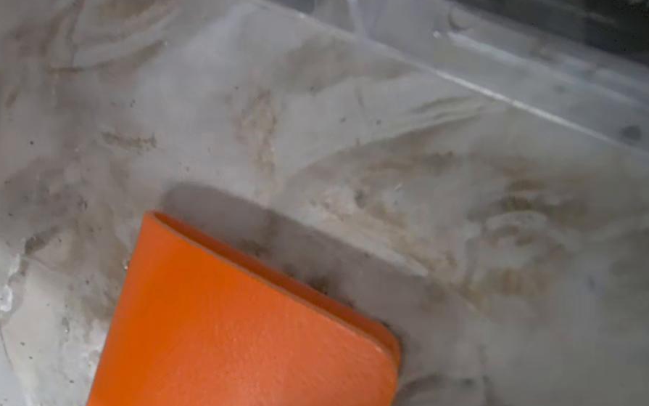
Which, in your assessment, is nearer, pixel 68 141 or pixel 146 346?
pixel 146 346

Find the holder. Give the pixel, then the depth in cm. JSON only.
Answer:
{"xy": [222, 396], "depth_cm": 10.6}

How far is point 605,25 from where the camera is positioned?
9.7 centimetres

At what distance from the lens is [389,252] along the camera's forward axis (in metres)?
0.113

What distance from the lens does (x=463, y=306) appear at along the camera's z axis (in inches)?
4.25

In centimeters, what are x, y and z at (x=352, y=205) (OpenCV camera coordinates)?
(0.6, 0.1, 11.6)

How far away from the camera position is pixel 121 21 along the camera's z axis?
0.137 m

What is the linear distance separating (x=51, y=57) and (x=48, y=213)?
43 millimetres

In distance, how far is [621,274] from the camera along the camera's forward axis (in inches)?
3.97

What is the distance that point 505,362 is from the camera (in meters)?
0.105

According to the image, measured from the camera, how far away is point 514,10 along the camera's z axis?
10.4 centimetres

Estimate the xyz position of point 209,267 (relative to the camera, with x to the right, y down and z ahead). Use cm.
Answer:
(-2.7, 1.4, 11.0)

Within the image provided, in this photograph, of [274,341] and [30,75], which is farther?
[30,75]

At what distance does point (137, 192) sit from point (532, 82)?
9.8 cm

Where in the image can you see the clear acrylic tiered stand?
[555,79]

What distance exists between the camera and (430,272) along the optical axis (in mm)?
110

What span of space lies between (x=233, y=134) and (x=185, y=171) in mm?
16
